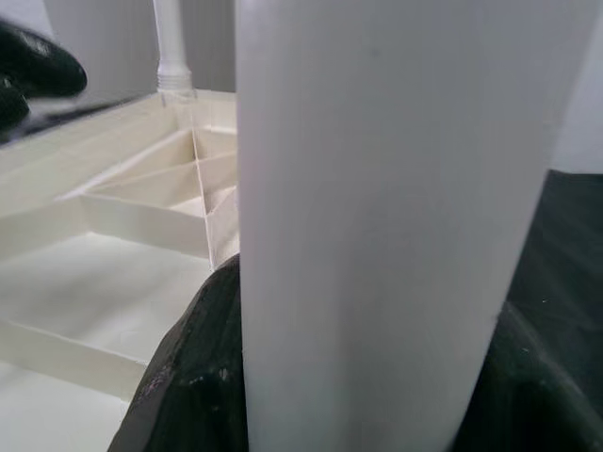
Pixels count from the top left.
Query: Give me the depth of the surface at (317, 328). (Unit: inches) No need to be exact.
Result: 2 inches
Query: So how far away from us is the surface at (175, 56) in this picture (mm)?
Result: 528 millimetres
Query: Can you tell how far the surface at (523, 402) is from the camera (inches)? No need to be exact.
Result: 2 inches
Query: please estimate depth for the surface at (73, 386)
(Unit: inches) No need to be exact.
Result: 7 inches
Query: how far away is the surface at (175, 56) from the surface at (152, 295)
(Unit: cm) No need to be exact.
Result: 41 centimetres
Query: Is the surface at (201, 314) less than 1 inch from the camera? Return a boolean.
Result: false
